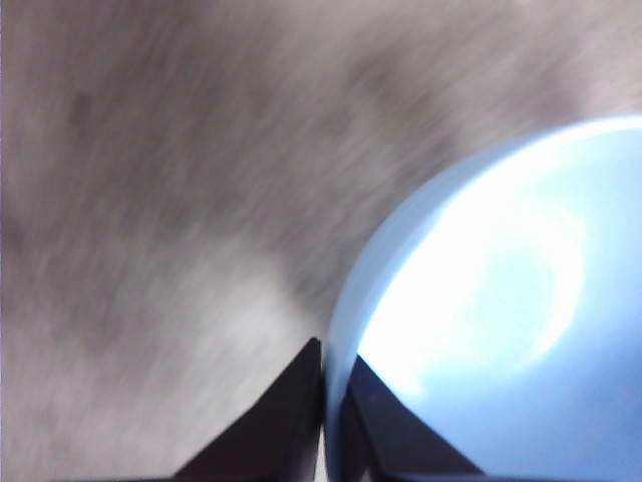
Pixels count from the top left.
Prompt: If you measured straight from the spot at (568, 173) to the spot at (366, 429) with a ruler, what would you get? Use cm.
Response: about 10.7 cm

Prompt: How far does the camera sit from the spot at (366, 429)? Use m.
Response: about 0.078 m

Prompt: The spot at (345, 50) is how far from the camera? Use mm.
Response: about 142 mm

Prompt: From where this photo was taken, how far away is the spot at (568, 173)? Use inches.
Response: about 5.6 in

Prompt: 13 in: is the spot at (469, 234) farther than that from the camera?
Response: nope

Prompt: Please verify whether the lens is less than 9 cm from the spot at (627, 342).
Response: nope

